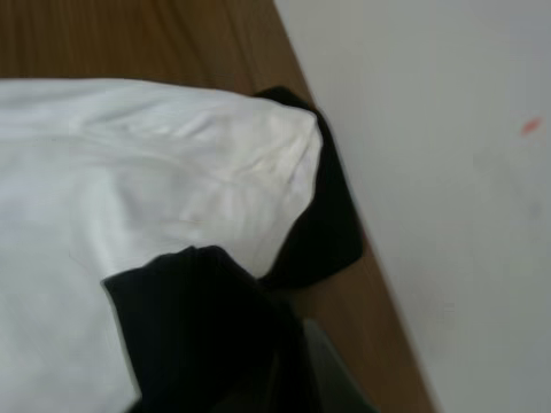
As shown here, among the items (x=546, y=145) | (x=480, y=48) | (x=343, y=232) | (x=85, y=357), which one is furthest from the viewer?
(x=343, y=232)

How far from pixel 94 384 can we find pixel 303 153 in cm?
23.0

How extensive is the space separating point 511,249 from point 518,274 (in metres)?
0.019

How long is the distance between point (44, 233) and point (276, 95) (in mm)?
233

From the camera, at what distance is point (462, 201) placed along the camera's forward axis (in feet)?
0.967

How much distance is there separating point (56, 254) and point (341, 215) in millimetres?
229

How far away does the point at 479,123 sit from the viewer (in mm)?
278

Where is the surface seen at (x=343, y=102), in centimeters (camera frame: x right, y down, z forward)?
(7.0, -10.6, 37.7)

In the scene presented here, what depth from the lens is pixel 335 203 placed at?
343 millimetres

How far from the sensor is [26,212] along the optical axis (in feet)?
0.618

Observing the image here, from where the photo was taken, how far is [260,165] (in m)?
0.295

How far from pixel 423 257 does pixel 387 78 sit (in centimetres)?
16.5

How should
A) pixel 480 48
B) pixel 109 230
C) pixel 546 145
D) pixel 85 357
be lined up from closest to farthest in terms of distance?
pixel 85 357 < pixel 109 230 < pixel 546 145 < pixel 480 48

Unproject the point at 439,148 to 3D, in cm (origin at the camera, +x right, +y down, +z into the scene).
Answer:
(13.7, -4.8, 30.5)

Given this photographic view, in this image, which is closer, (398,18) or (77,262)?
(77,262)

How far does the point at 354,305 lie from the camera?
0.323 m

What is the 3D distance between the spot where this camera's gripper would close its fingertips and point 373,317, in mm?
259

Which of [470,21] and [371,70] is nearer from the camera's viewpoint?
[470,21]

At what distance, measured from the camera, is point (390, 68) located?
0.331 meters

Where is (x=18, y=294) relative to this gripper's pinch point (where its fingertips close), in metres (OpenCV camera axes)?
(-0.120, 0.006, 0.079)

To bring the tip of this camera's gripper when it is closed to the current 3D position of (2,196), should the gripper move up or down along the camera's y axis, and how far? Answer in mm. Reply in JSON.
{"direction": "up", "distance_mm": 39}

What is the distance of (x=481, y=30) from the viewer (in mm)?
270

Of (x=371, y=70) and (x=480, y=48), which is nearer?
(x=480, y=48)

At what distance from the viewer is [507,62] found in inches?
10.19

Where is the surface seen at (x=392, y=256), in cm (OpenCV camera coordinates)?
(11.2, 4.8, 35.2)

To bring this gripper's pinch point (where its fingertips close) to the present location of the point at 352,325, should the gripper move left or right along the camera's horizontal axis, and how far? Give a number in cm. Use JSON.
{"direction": "right", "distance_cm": 6.2}
